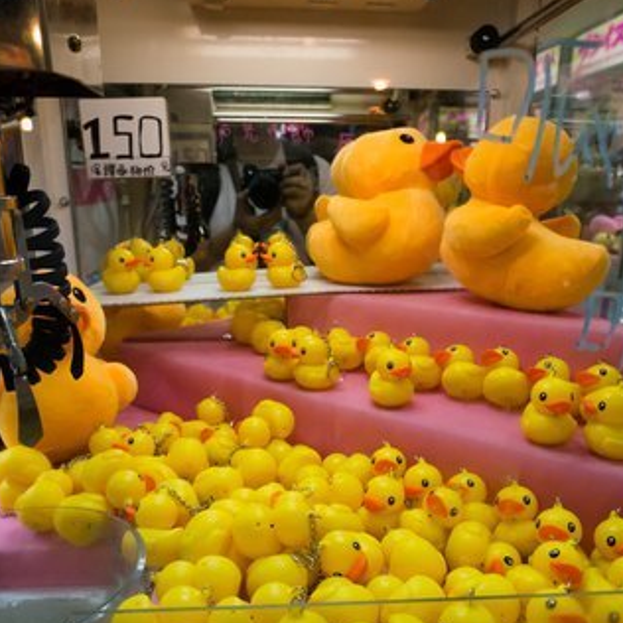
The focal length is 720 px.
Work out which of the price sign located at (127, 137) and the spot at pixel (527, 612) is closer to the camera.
the spot at pixel (527, 612)
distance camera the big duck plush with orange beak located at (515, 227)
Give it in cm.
~75.5 cm
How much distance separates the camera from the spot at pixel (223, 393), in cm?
~86.7 cm
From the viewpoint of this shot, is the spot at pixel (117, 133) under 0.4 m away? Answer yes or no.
no
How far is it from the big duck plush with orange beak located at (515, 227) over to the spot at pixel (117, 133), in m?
~0.471 m
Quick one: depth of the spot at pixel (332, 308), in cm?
~91.5 cm
